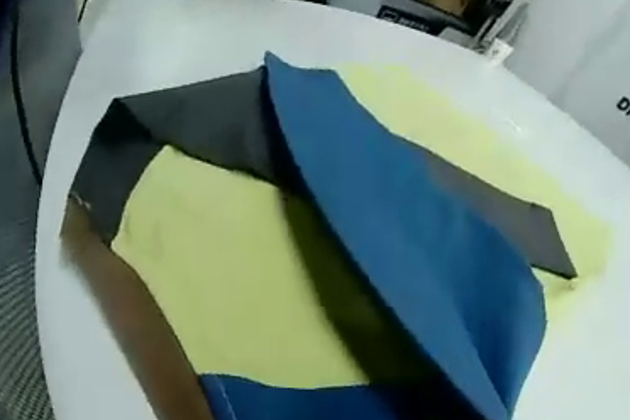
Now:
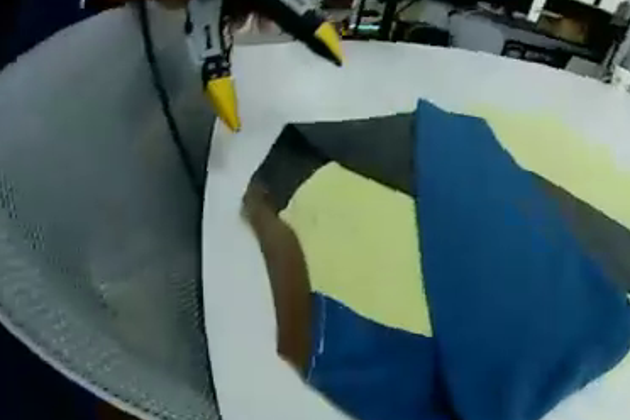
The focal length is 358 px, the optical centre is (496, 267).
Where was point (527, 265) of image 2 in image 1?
[406, 249]
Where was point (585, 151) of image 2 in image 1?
[460, 120]
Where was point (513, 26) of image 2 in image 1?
out of view
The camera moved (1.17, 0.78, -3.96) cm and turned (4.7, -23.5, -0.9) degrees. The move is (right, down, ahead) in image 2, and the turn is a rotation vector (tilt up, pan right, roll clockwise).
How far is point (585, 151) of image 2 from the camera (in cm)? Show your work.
Same point in image 1: (460, 120)
Lens distortion: too large to triangulate
Depth ≈ 45.8 cm
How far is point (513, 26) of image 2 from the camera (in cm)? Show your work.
Same point in image 1: out of view, so can't triangulate
Depth ≈ 202.9 cm
